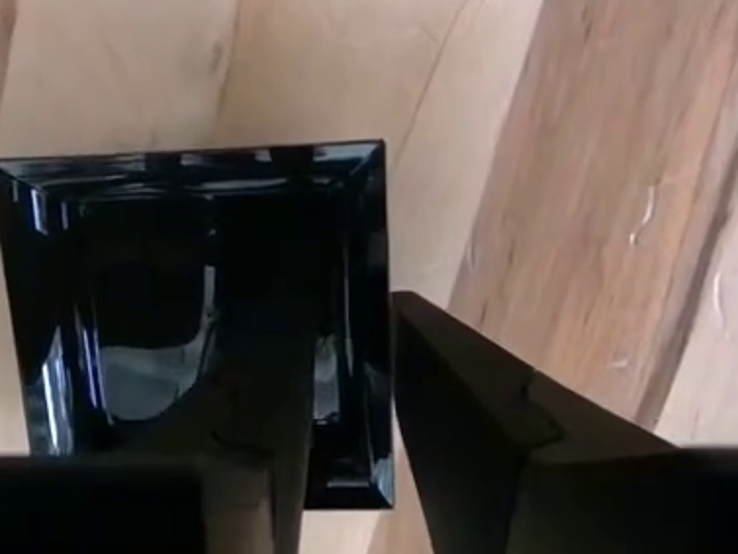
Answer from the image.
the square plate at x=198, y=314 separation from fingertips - 2.7 centimeters
